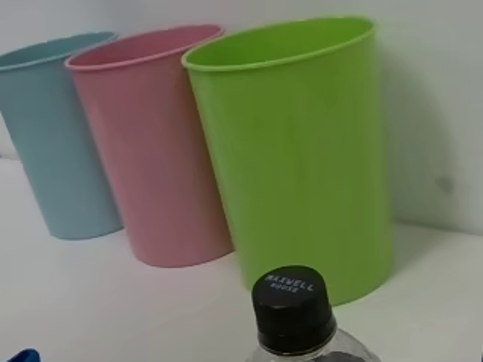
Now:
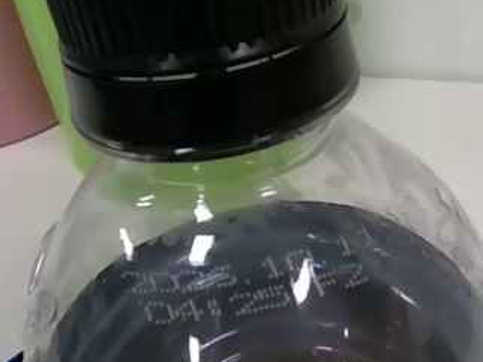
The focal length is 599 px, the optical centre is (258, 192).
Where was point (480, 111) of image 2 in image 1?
out of view
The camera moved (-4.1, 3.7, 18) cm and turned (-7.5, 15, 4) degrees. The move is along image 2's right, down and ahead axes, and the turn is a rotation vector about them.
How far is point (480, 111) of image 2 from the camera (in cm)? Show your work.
Same point in image 1: out of view, so can't triangulate
Depth by eye ~ 37.9 cm
